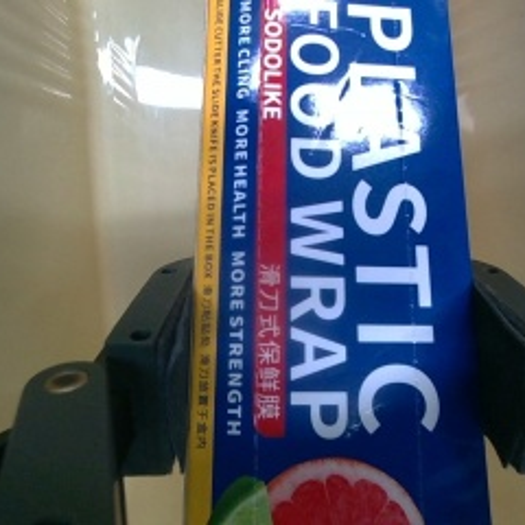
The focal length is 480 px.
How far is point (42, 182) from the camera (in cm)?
17.3
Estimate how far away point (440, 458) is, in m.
0.08
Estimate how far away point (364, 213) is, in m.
0.09
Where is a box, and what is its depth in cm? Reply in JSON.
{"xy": [340, 272], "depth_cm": 8.9}
